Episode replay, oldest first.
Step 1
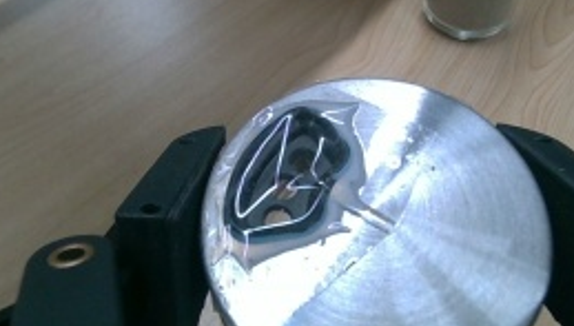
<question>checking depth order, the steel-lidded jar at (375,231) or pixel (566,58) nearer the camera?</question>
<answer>steel-lidded jar at (375,231)</answer>
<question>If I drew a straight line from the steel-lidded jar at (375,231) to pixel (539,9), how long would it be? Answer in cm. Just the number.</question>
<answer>49</answer>
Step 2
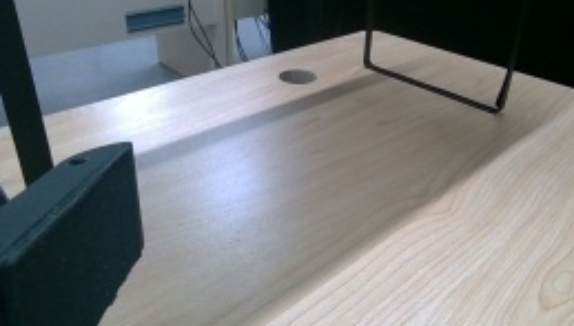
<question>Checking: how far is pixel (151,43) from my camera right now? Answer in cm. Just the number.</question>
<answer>300</answer>
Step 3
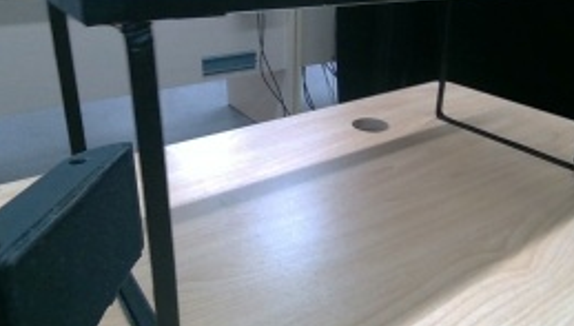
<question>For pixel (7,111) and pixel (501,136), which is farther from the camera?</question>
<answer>pixel (7,111)</answer>
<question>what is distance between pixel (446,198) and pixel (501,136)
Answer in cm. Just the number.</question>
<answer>24</answer>
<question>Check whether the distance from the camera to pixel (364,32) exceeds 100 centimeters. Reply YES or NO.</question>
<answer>YES</answer>
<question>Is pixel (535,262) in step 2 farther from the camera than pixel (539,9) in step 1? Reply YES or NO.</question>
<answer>NO</answer>
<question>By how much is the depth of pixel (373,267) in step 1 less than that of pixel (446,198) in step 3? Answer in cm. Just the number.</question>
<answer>50</answer>
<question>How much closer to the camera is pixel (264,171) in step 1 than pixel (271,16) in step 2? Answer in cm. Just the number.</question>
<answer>195</answer>
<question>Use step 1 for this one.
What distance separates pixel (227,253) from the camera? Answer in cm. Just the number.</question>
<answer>8</answer>
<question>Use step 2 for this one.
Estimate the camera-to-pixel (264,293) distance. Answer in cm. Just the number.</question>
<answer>38</answer>
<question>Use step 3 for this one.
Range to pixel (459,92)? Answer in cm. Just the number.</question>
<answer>97</answer>
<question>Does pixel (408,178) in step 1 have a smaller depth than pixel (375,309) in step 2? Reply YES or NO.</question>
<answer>YES</answer>
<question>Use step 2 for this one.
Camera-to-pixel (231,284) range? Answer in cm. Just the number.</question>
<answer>39</answer>
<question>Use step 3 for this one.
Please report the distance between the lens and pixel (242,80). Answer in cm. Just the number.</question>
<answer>258</answer>
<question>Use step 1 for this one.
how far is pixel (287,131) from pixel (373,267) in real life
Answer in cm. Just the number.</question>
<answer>3</answer>
